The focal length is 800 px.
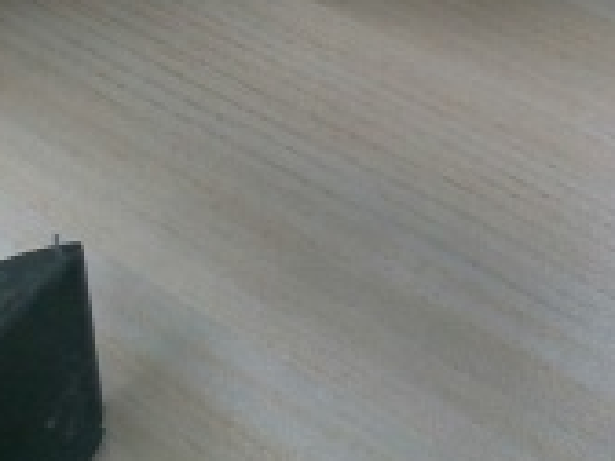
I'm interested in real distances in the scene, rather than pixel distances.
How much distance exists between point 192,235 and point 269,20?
0.040m

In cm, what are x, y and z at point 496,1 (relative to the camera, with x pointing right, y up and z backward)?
(3.1, 3.8, -12.8)

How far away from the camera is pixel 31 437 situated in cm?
7.4

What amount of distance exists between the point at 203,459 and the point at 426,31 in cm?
7.3

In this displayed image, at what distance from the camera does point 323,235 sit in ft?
0.368

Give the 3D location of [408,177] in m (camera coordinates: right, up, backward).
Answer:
(0.015, 0.008, -0.115)

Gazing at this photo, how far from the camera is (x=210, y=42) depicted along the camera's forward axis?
0.129m

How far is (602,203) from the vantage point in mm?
110

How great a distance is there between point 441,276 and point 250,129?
3.7cm

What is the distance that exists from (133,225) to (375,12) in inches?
2.02

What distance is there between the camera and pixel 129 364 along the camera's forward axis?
107mm

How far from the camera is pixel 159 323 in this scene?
0.358ft

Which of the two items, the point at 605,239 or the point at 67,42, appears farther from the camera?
the point at 67,42

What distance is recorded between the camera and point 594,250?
0.107 meters

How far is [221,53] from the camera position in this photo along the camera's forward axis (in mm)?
128

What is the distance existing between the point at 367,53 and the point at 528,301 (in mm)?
47

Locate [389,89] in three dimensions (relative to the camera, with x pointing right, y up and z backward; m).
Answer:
(0.013, 0.022, -0.122)

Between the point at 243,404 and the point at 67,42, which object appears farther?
the point at 67,42

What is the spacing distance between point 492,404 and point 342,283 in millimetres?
26

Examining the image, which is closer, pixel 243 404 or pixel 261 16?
pixel 243 404

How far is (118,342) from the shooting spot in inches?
4.28
